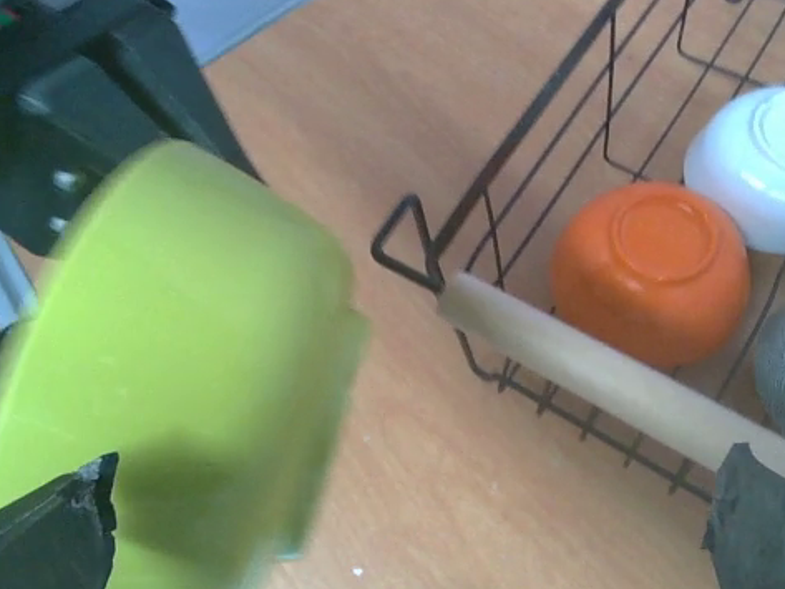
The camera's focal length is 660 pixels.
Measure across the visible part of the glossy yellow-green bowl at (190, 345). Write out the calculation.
Real size ~ 6.1 cm
Edges: (22, 324), (321, 485)
Apparent size = sqrt((321 - 22)**2 + (485 - 324)**2) = 340 px
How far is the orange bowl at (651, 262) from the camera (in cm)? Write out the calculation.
Real size ~ 10.6 cm
Edges: (569, 227), (742, 314)
Apparent size = sqrt((742 - 569)**2 + (314 - 227)**2) = 194 px
Distance from the camera = focal length * real size / apparent size = 660 * 10.6 / 194 = 36.1 cm
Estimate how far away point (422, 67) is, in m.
0.55
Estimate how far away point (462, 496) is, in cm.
38.0
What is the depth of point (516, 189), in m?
0.48
